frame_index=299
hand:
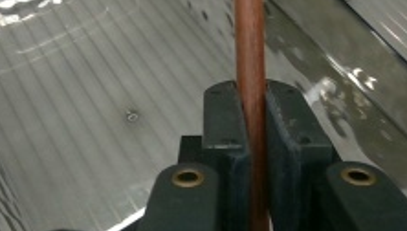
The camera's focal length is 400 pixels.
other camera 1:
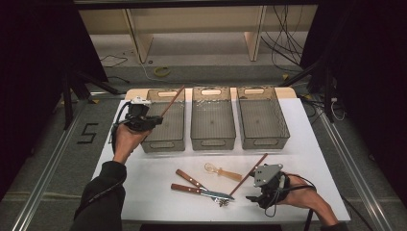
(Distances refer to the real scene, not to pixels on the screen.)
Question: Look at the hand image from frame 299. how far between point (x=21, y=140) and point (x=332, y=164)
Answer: 20 cm

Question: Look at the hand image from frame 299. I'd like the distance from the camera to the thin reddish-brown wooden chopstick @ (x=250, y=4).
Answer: 10 cm

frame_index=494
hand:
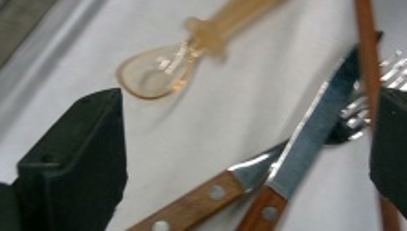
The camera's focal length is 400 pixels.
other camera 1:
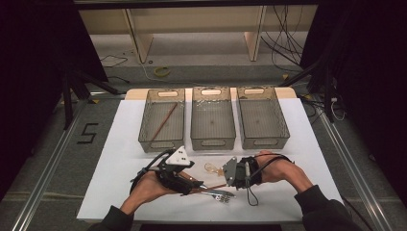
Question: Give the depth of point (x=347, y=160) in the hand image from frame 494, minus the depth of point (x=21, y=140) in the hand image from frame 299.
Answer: -4 cm

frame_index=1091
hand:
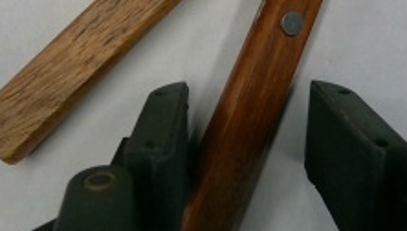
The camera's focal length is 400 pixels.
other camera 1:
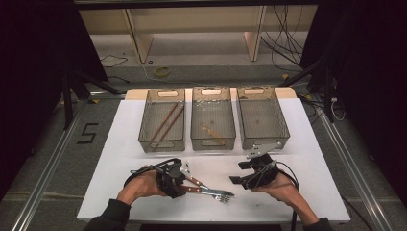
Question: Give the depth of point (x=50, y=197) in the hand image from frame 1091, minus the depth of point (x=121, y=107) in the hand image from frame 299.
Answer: -13 cm

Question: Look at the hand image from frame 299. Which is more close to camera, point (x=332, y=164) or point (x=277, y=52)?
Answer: point (x=332, y=164)

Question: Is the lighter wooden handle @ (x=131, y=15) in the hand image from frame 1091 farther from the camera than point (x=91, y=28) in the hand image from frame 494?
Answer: no

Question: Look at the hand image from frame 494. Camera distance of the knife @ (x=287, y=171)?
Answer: 18 cm

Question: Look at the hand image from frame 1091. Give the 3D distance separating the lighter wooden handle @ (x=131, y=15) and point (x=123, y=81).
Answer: 2 cm

